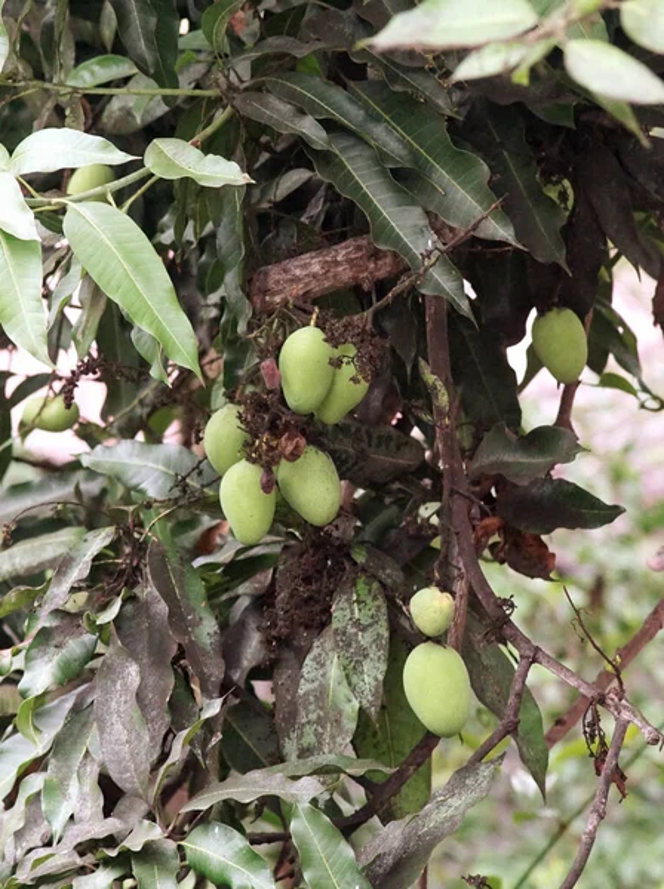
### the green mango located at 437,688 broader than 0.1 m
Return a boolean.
False

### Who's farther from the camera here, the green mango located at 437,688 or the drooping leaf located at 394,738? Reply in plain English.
The drooping leaf lies farther out.

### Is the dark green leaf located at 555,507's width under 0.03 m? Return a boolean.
False

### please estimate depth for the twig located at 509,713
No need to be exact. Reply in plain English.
It's 1.7 m away.

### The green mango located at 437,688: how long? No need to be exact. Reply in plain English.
About 0.1 m, I think.

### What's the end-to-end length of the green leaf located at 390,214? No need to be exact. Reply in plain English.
around 0.2 m

